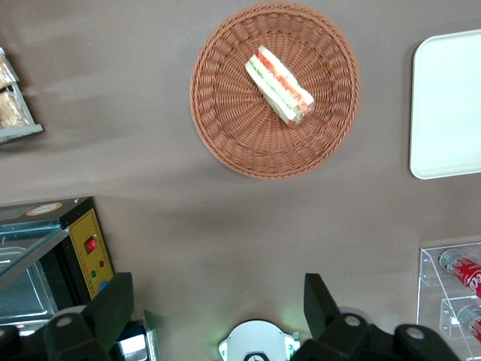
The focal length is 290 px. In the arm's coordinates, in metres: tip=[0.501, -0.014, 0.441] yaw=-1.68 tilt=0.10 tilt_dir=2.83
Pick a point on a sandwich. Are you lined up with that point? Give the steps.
Sandwich: at (278, 84)
Going straight down, the gripper lands at: (239, 155)
Gap right in the picture ≈ 0.066 m
Gap up in the picture ≈ 0.123 m
Picture right, in the arm's axes = (cos(yaw), sin(yaw)) = (cos(-1.68), sin(-1.68)) = (-0.109, -0.994)
Picture up, in the arm's axes = (-sin(yaw), cos(yaw)) = (0.994, -0.109)
Move = gap right · picture right + gap up · picture up = 0.066 · (-0.109, -0.994) + 0.123 · (0.994, -0.109) = (0.115, -0.079) m
New position = tip + move = (0.501, -0.014) + (0.115, -0.079) = (0.616, -0.093) m
Distance to move = √(0.115² + (-0.079)²) = 0.140 m
Lined up (within 0.02 m)? 0.140 ≥ 0.02, so no
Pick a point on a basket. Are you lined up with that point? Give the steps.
Basket: at (226, 128)
Going straight down, the gripper lands at: (239, 155)
Gap right in the picture ≈ -0.024 m
Gap up in the picture ≈ 0.050 m
Picture right, in the arm's axes = (cos(yaw), sin(yaw)) = (cos(-1.68), sin(-1.68)) = (-0.109, -0.994)
Picture up, in the arm's axes = (-sin(yaw), cos(yaw)) = (0.994, -0.109)
Move = gap right · picture right + gap up · picture up = -0.024 · (-0.109, -0.994) + 0.050 · (0.994, -0.109) = (0.052, 0.018) m
New position = tip + move = (0.501, -0.014) + (0.052, 0.018) = (0.553, 0.004) m
Distance to move = √(0.052² + 0.018²) = 0.055 m
Lined up (within 0.02 m)? 0.055 ≥ 0.02, so no
